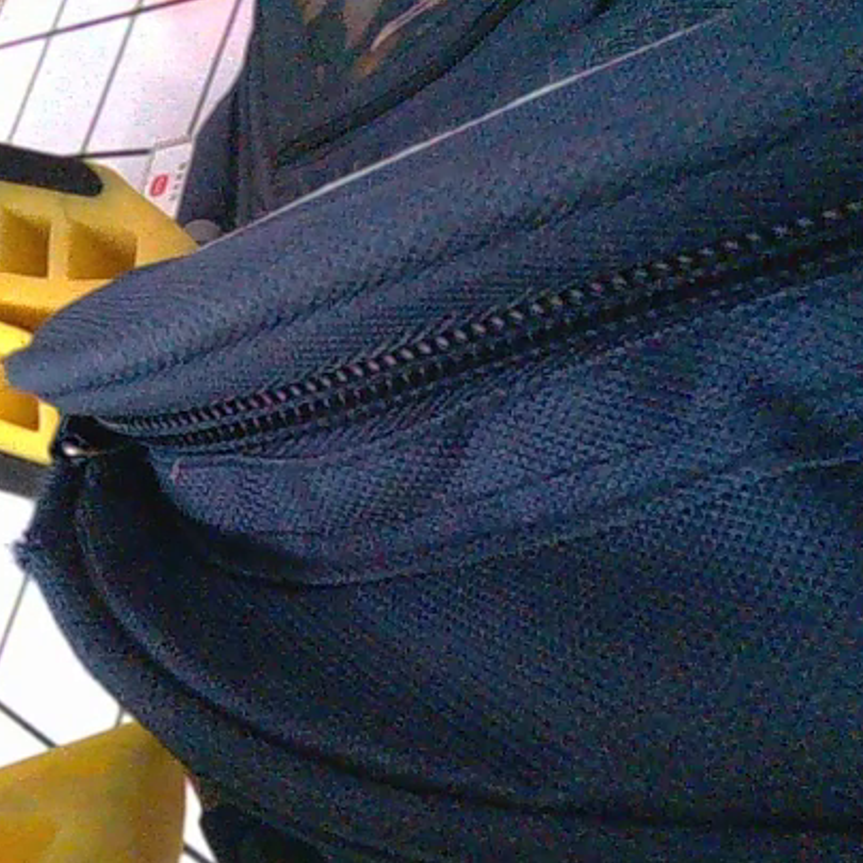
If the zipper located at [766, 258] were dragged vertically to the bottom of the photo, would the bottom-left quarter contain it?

No

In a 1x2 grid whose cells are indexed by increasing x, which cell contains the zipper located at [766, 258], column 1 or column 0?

Column 1

